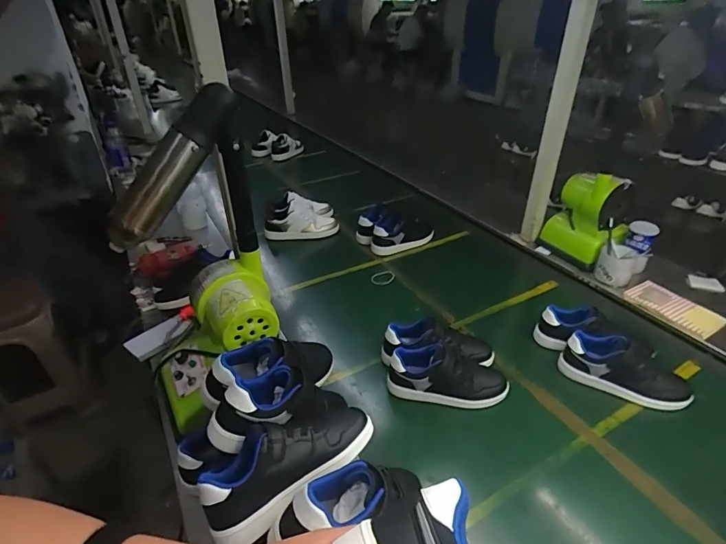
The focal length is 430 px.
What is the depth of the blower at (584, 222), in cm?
115.6
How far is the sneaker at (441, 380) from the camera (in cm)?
81.0
